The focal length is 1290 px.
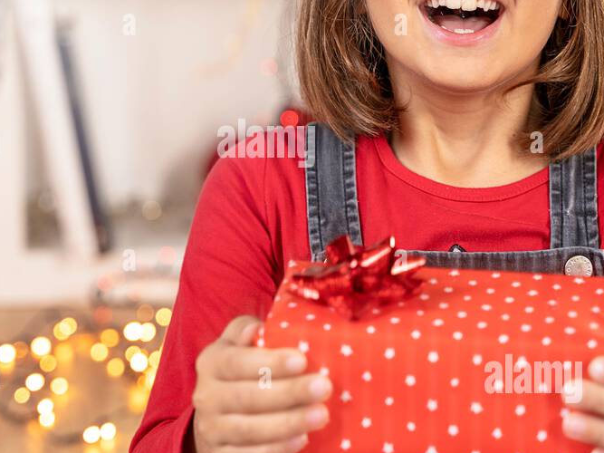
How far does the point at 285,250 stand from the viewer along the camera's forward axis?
3.07 ft

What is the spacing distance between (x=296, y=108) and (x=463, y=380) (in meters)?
1.46

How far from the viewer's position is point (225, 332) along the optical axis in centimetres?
69

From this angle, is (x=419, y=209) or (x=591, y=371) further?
(x=419, y=209)

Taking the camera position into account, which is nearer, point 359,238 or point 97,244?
point 359,238

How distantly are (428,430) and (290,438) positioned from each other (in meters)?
0.08

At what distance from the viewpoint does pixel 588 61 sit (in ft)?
3.11

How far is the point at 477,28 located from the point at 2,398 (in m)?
1.04

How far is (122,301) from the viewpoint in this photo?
2.09m

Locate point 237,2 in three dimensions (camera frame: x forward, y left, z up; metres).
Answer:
(2.41, 0.12, 0.42)

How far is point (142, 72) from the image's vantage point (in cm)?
242

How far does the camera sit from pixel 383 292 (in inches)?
27.2

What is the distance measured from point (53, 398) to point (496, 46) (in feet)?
3.37

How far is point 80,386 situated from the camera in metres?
1.78

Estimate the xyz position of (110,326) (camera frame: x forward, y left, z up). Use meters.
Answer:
(2.01, 0.30, -0.16)

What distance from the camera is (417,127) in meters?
0.98

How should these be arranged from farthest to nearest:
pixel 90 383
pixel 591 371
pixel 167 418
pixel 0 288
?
pixel 0 288 → pixel 90 383 → pixel 167 418 → pixel 591 371

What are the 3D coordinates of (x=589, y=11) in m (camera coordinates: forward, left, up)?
(0.96, -0.21, 0.16)

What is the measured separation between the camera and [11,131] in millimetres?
2109

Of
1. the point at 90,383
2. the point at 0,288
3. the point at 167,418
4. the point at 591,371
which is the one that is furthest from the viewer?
the point at 0,288

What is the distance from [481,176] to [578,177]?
7cm

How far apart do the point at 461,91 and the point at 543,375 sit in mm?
312

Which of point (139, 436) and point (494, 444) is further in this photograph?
point (139, 436)
